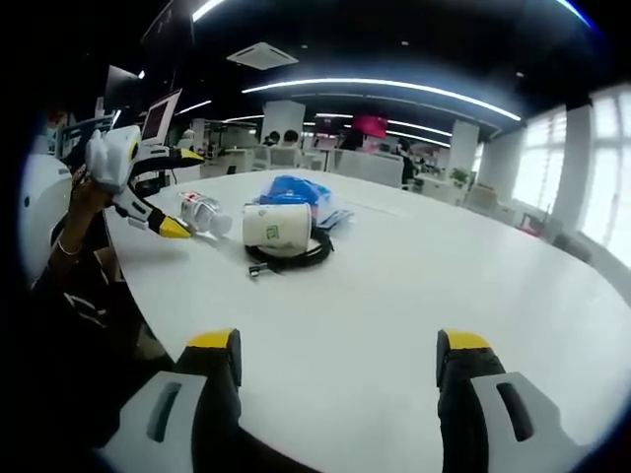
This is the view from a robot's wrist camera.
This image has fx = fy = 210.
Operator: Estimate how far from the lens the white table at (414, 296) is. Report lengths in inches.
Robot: Estimated at 9.7 inches.
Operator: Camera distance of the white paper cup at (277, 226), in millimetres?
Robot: I'd estimate 255 millimetres.
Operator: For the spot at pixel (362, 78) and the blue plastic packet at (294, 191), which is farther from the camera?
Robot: The spot at pixel (362, 78), it's more distant.
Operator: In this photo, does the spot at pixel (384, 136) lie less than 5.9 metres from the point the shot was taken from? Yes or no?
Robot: yes
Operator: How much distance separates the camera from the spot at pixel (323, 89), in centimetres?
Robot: It's about 399.9 centimetres away.
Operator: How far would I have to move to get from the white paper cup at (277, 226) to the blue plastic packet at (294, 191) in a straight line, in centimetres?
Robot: Straight line: 18.8 centimetres.
